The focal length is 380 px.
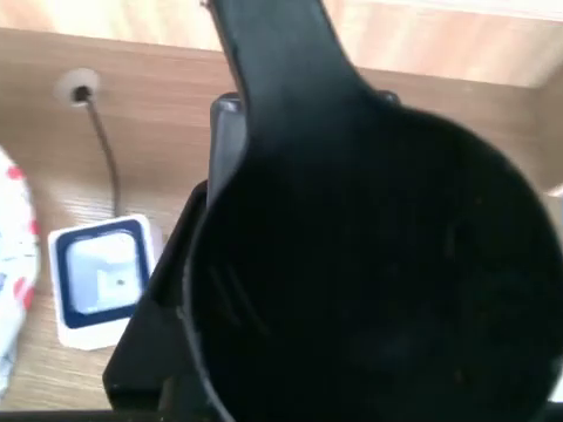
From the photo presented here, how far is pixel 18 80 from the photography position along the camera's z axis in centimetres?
46.4

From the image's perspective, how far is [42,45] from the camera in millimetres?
487

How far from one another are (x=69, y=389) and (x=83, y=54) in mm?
410

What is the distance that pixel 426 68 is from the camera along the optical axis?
0.478m

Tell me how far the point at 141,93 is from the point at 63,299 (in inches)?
10.75

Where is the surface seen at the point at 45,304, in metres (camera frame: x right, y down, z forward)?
(-0.244, 0.096, 0.371)

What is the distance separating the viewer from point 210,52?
496 millimetres

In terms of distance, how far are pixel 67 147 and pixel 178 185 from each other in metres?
0.148

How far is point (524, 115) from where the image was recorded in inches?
18.98

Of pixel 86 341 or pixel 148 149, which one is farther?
pixel 148 149

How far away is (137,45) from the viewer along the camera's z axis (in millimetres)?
484

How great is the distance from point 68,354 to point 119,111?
0.283m

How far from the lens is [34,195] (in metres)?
0.409

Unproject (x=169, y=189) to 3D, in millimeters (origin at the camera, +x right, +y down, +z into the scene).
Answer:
(-128, -25, 424)

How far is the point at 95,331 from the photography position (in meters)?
0.316

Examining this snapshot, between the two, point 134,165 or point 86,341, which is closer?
point 86,341

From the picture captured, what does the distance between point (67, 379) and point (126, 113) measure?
30.4 centimetres

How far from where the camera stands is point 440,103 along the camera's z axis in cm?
48.7

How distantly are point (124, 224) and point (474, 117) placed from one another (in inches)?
16.55

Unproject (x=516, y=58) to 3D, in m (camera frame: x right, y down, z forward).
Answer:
(0.260, -0.171, 0.448)
